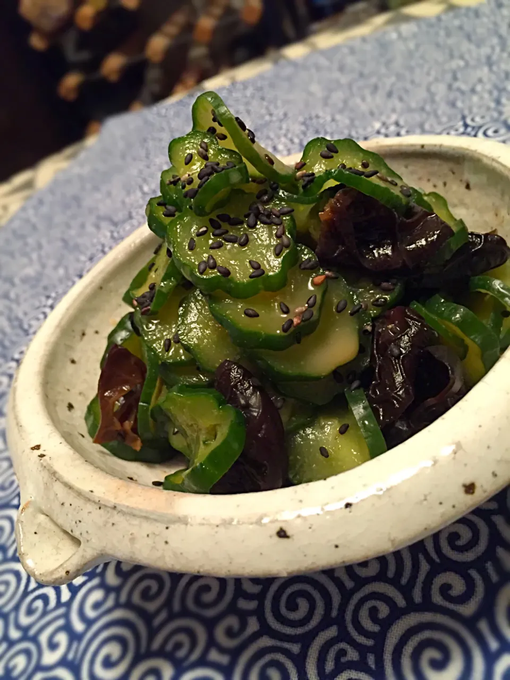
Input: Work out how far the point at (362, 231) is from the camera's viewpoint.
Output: 22.4 cm.
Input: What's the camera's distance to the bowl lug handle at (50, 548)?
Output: 21.3 cm.
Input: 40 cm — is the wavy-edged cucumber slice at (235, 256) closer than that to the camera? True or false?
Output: True.
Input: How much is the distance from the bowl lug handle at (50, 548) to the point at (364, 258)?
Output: 10.0 cm.
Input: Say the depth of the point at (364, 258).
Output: 22.4 cm.
